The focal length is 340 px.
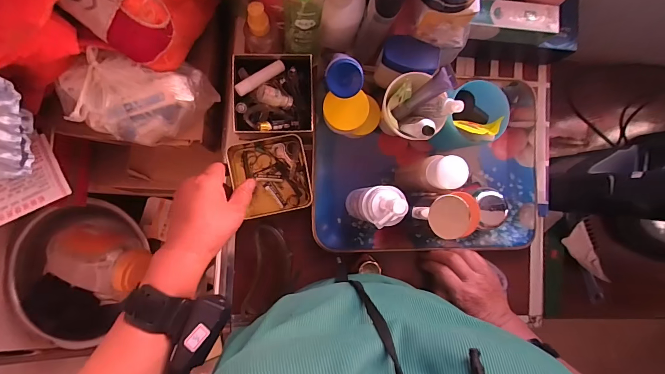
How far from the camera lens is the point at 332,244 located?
47.5 cm

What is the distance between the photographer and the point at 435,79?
0.400 meters

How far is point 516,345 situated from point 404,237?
27.1 cm

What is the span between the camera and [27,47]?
29.7 cm

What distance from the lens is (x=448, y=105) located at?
394 mm

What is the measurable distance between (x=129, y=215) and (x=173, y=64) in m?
0.437

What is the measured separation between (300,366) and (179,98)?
0.313 m

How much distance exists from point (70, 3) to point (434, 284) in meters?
0.517

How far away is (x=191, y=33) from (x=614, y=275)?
131.7 cm

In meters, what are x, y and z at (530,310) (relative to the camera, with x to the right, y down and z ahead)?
(0.300, 0.186, 0.518)

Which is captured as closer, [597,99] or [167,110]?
[167,110]

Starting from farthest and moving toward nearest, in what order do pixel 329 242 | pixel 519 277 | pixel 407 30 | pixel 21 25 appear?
1. pixel 519 277
2. pixel 329 242
3. pixel 407 30
4. pixel 21 25

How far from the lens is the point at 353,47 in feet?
1.574

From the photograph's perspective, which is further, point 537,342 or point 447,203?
point 537,342

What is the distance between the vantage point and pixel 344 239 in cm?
48.4

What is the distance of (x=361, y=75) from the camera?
33.4cm

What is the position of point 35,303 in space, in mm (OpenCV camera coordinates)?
(-592, 231, 681)

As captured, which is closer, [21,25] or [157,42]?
[21,25]

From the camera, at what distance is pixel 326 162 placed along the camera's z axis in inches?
19.11

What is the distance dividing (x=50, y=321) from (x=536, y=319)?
0.894 m

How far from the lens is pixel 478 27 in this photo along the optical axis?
427mm

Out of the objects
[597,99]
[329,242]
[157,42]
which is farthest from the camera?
[597,99]

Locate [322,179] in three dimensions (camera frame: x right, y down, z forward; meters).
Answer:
(-0.014, -0.011, 0.486)
